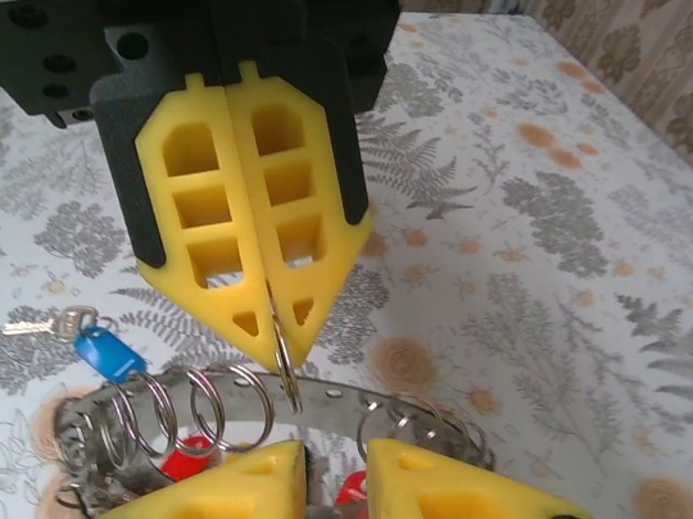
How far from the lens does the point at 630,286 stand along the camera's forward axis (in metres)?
0.403

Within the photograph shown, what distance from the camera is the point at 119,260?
337 millimetres

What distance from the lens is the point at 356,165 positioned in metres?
0.109

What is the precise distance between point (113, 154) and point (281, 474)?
6.9cm

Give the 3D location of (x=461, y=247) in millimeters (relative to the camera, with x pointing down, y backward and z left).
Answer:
(-9, -400, -91)

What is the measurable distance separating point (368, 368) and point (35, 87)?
244 millimetres

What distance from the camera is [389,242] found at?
39.0 cm

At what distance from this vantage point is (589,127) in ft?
1.823

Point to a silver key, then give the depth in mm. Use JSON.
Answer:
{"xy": [45, 323], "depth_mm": 297}

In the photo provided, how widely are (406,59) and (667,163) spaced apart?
0.304 m

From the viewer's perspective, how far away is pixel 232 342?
10.8 cm

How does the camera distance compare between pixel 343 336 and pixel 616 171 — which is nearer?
pixel 343 336

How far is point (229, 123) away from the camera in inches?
4.00

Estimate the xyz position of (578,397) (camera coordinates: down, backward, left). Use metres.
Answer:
(0.090, -0.327, -0.151)

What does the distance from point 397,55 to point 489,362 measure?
404 mm

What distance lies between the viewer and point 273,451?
0.270 ft

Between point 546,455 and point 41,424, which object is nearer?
point 41,424

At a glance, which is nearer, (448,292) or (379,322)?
(379,322)
